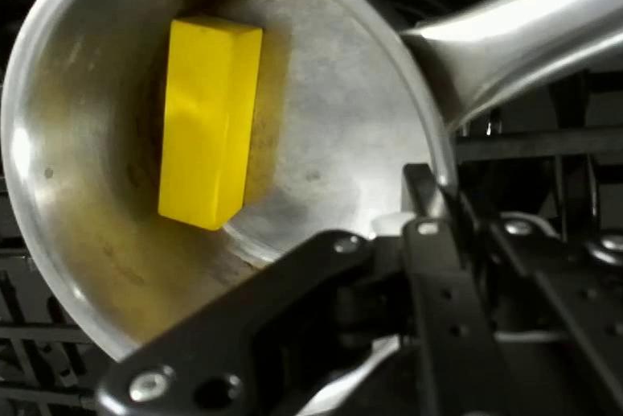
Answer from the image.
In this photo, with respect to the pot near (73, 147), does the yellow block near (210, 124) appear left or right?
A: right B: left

A

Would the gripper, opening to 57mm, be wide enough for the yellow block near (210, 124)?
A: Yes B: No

A

